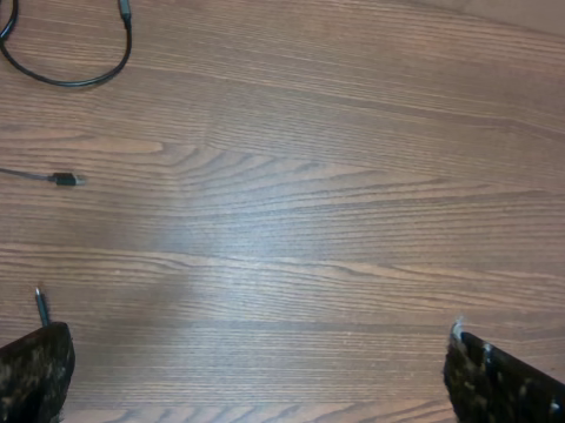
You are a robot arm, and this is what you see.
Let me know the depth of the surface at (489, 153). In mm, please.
553 millimetres

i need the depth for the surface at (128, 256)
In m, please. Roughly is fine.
0.40 metres

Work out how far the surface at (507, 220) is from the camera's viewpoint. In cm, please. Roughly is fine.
55 centimetres

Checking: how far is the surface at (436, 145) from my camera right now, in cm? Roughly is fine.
53 centimetres

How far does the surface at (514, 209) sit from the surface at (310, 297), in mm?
330 millimetres

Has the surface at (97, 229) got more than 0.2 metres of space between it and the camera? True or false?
true

